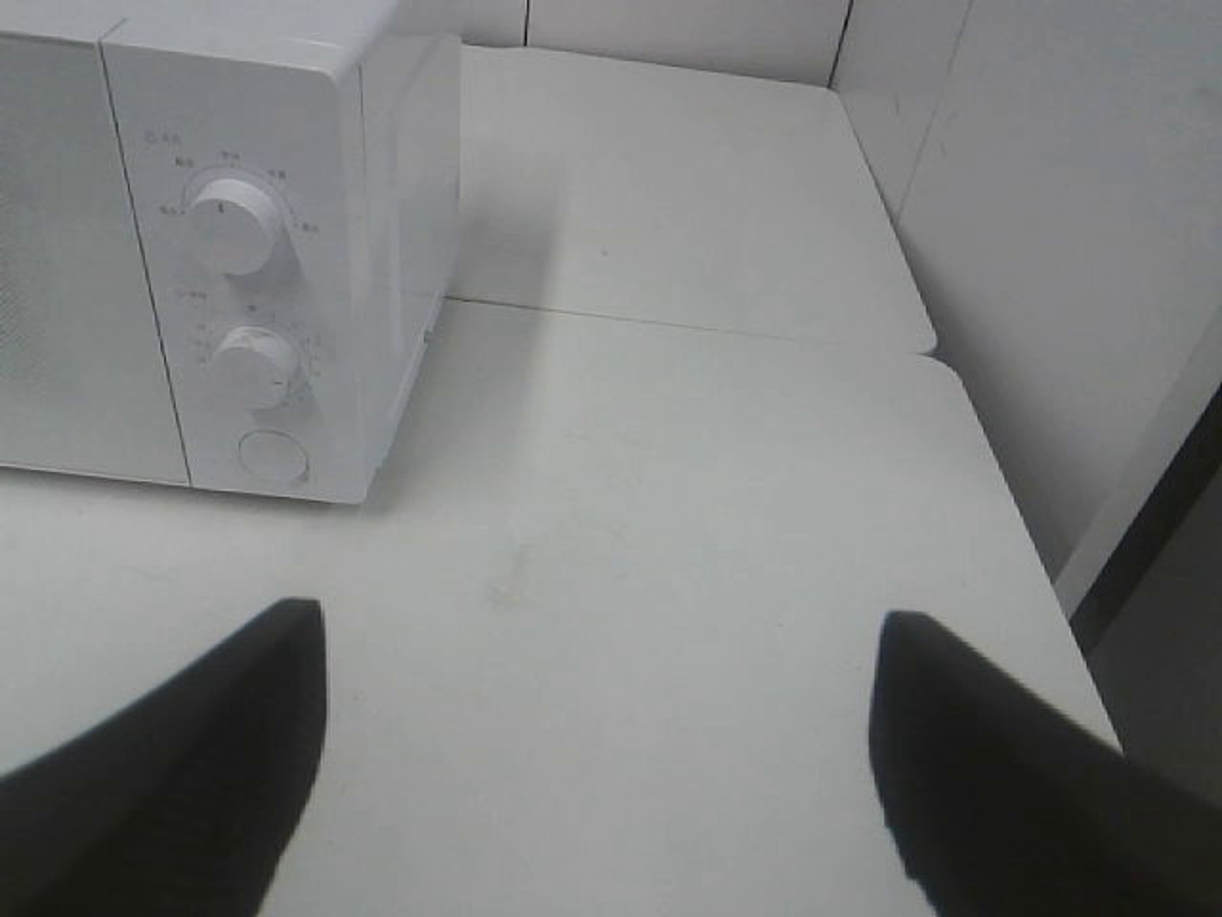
Of the two sideways gaps around the microwave located at 231,170, is the gap to the left border the smaller one?

yes

Which side of centre would the round button located at 273,457 appear on in a copy of this photo wrongly mirrored left-to-right twice, left or right?

left

Because of the microwave located at 231,170, which side of the frame is the safe lane, left or right?

right

